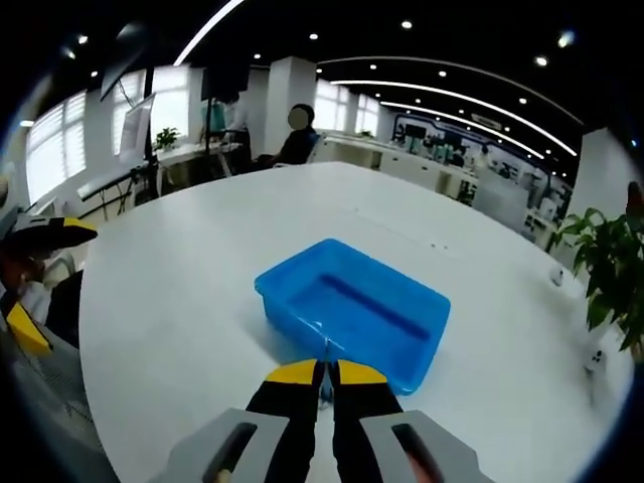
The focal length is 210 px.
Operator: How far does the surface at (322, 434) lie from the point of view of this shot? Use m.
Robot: ~0.127 m
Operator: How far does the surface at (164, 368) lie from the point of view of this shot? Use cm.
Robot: ~14.3 cm
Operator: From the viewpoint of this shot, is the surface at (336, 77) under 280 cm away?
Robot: no
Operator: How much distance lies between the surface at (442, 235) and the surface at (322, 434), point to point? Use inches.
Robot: ~18.6 in
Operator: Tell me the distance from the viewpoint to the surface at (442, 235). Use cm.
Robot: ~45.3 cm
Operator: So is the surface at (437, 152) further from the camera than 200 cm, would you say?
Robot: yes
